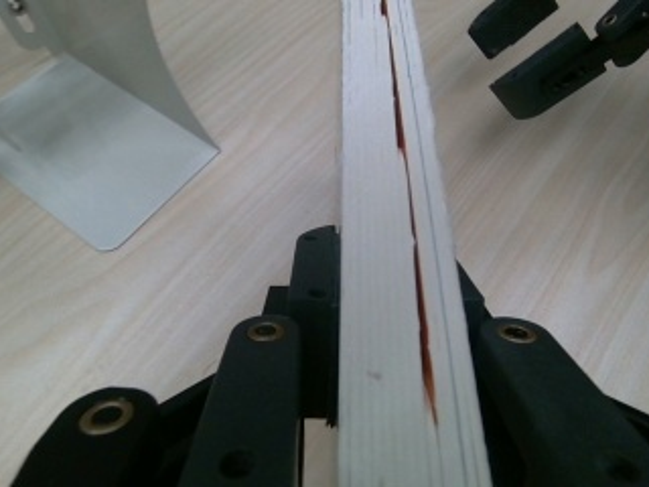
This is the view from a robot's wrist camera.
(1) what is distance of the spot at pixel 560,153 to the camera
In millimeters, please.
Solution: Somewhere near 256 mm.
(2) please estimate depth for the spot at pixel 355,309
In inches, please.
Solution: Roughly 2.9 in from the viewpoint.
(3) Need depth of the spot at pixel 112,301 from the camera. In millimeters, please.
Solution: Maybe 211 mm.
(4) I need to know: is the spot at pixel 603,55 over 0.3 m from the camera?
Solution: no
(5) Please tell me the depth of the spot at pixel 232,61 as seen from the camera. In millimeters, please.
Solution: The depth is 289 mm.
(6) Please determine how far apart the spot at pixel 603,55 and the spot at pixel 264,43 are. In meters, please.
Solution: It's about 0.205 m.
